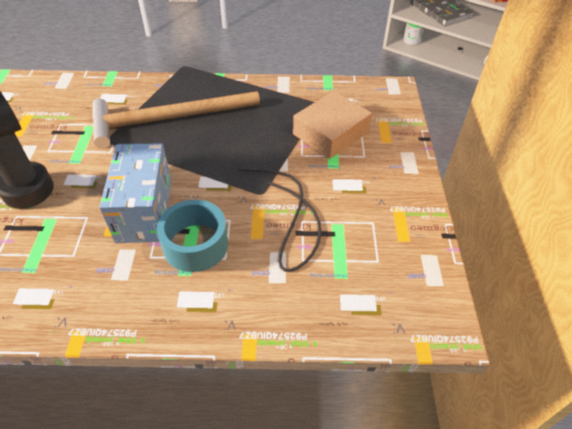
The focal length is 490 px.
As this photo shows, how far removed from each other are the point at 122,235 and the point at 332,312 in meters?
0.319

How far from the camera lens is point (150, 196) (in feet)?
2.213

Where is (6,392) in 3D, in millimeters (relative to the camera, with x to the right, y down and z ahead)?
(-732, 468, 1283)

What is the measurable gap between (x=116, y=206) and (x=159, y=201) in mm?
66

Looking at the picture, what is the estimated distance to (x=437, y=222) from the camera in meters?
0.755

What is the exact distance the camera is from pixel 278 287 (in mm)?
678

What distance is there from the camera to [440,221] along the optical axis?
75.7 centimetres

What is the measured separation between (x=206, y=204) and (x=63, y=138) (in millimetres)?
347

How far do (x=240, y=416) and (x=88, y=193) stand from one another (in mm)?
747

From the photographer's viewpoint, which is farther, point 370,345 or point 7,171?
point 7,171

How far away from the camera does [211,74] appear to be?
100.1 cm

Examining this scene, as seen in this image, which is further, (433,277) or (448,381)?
(448,381)

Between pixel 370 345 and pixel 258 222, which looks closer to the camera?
pixel 370 345

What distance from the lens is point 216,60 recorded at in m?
2.292

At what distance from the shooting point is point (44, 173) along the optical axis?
30.16 inches

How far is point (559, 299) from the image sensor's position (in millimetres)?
709

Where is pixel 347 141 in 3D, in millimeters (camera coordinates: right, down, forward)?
(106, -127, 851)

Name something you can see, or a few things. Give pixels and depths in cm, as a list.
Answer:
- box [136, 192]: 67.9 cm
- hammer [162, 113]: 88.7 cm
